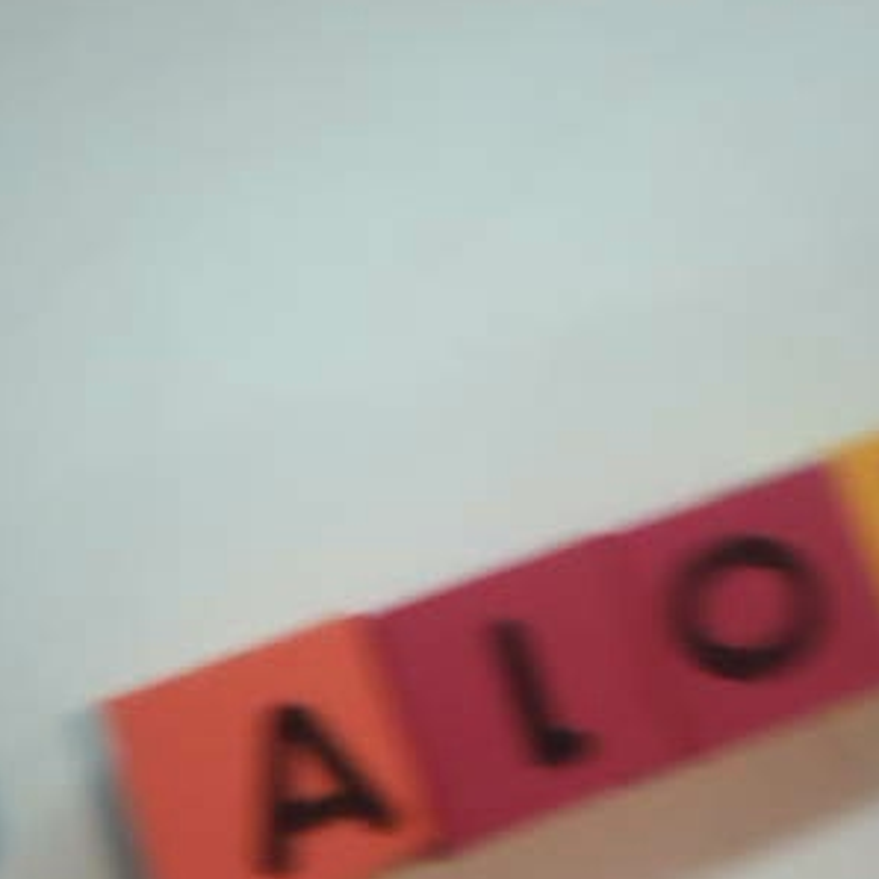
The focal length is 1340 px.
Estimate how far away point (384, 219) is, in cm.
32.4
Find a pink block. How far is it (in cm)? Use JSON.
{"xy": [517, 668], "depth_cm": 25.4}
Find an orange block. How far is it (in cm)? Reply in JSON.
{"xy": [269, 762], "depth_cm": 24.6}
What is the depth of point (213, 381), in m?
0.31
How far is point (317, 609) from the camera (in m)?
0.30
